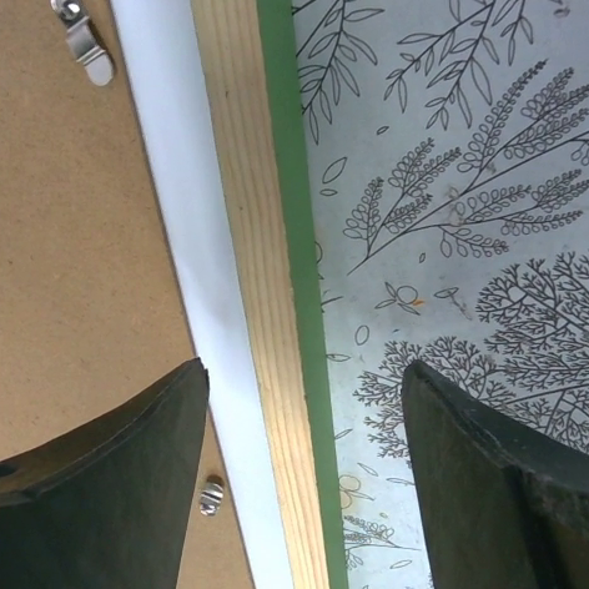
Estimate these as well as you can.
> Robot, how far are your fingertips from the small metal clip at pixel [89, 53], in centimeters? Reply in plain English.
Straight-line range from the fingertips to the small metal clip at pixel [89, 53]: 10 centimeters.
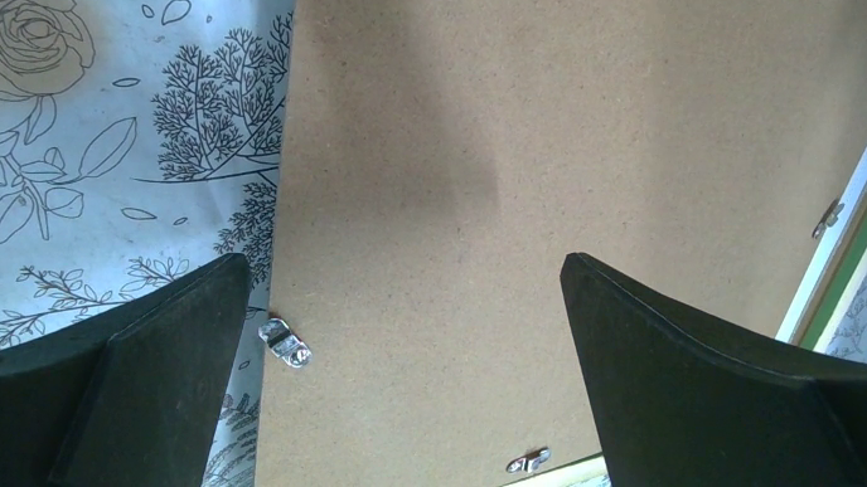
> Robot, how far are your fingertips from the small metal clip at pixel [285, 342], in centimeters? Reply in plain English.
Straight-line range from the fingertips to the small metal clip at pixel [285, 342]: 5 centimeters.
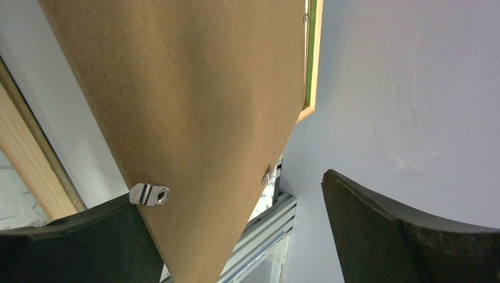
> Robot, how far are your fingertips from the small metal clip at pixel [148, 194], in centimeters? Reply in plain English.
Straight-line range from the fingertips to the small metal clip at pixel [148, 194]: 7 centimeters.
